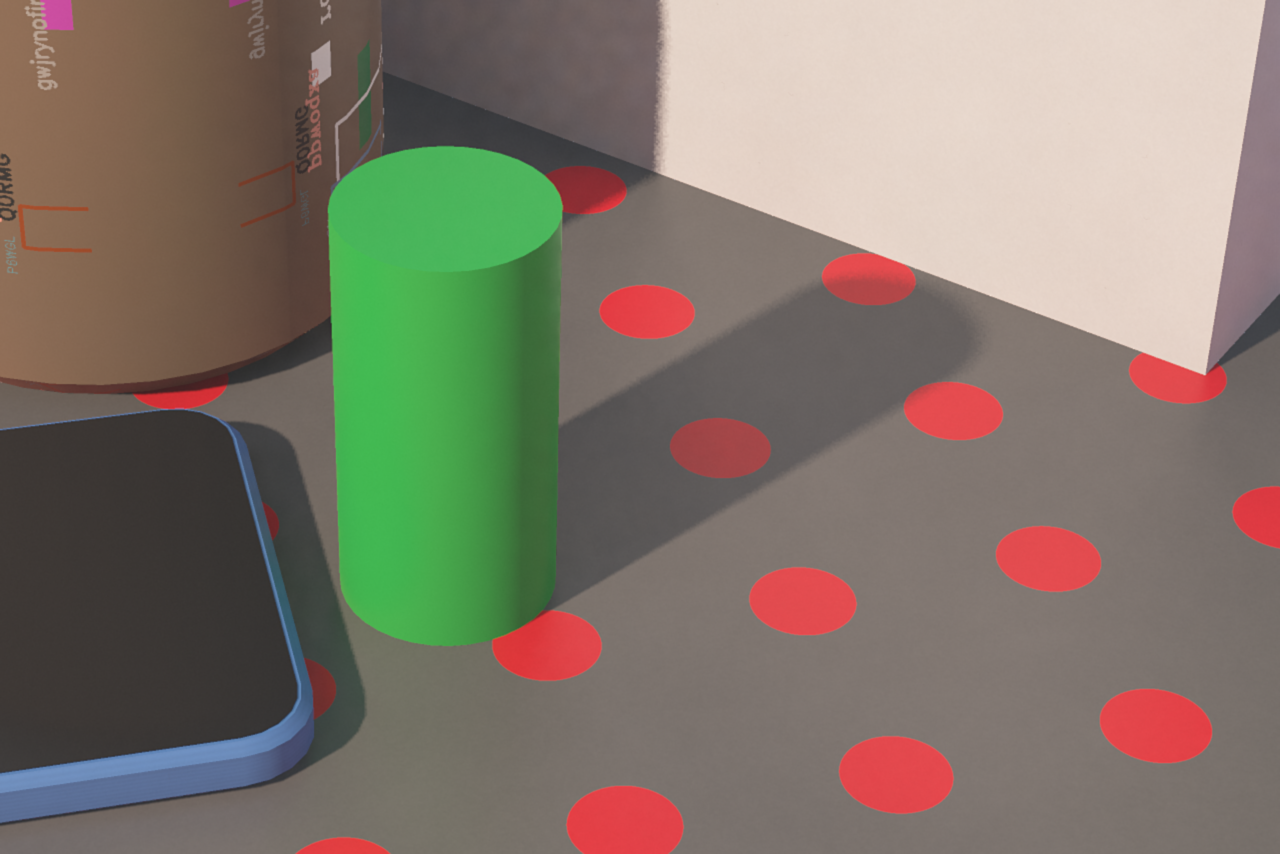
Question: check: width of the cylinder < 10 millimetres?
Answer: No.

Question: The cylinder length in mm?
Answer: 69

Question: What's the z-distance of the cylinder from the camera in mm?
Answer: 426

